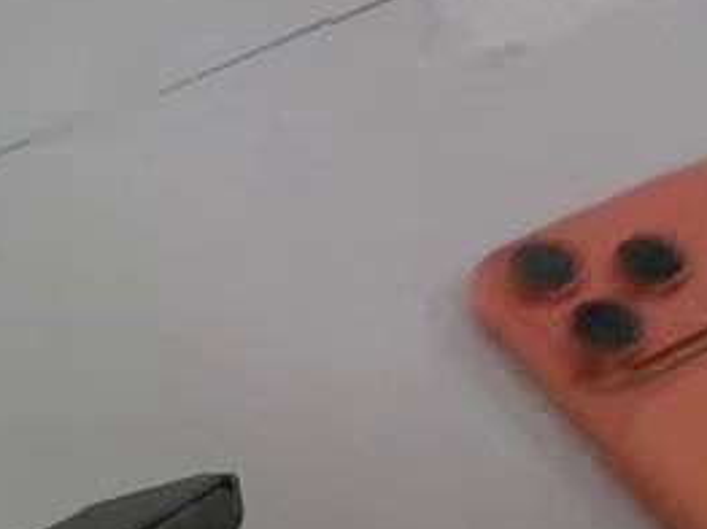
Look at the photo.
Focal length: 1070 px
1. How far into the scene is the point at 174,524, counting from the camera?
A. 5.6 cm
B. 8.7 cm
B
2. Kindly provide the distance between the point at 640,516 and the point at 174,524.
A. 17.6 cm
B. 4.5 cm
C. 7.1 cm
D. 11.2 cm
D
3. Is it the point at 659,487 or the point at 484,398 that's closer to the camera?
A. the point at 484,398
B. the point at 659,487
B
